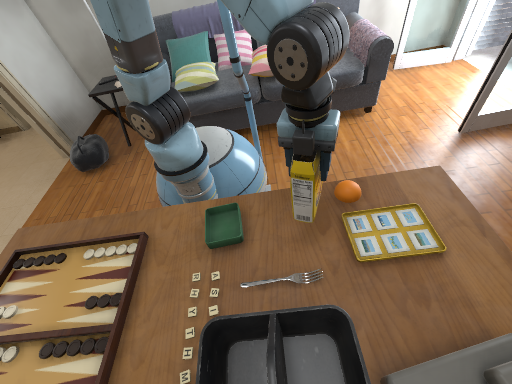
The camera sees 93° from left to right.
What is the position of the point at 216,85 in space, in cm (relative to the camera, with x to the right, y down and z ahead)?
(-33.7, -90.7, 206.8)

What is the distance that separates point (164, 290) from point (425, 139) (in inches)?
82.19

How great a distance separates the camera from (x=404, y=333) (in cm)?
47.0

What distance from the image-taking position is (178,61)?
2.227m

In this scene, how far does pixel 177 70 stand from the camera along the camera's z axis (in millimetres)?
2129

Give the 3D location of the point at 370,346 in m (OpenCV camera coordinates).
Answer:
(0.220, 0.297, 0.466)

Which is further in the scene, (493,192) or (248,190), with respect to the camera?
(493,192)

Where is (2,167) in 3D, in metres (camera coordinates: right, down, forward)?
(-2.760, -0.267, 2.643)

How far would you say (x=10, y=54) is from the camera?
6.594ft

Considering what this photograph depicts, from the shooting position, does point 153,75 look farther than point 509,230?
No

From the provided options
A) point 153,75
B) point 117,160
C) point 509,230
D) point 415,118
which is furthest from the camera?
point 117,160

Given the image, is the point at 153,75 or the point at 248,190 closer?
the point at 153,75

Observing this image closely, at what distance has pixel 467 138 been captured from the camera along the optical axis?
180.2 cm

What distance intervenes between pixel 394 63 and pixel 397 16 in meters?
0.428

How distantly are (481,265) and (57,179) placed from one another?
9.854 feet

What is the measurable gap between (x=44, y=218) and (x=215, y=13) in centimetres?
227.5

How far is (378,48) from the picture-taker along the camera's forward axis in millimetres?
1764

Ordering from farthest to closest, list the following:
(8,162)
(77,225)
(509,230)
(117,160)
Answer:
1. (8,162)
2. (117,160)
3. (509,230)
4. (77,225)

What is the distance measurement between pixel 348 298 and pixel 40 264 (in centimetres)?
85.0

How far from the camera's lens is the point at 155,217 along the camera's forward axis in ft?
2.539

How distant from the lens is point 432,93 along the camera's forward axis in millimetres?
2239

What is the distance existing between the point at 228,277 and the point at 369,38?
6.695ft

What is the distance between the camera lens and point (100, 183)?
2.174 metres
